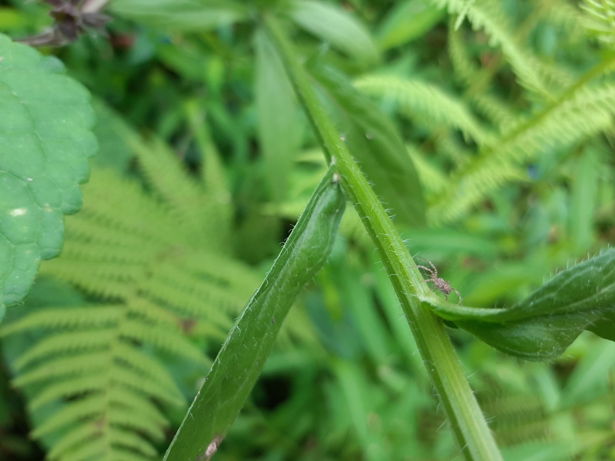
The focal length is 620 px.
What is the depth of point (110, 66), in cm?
18.6
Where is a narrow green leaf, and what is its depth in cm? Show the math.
Location: (276, 116)
Edge pixels: (262, 31), (283, 197)
Size in pixels = √((283 - 262)² + (197 - 31)²) = 167 px
Actual size ≈ 4.1 cm
Depth = focal length × actual size / size in pixels = 620 × 4.1 / 167 = 15.2 cm
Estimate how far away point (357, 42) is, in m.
0.159
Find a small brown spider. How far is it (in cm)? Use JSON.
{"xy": [438, 280], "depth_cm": 9.2}
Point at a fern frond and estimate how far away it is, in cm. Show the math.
Location: (425, 103)
Edge pixels: (363, 77), (490, 133)
Size in pixels = √((490 - 363)² + (133 - 77)²) = 139 px
Actual size ≈ 3.8 cm
Depth = focal length × actual size / size in pixels = 620 × 3.8 / 139 = 16.9 cm
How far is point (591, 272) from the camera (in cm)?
7.7
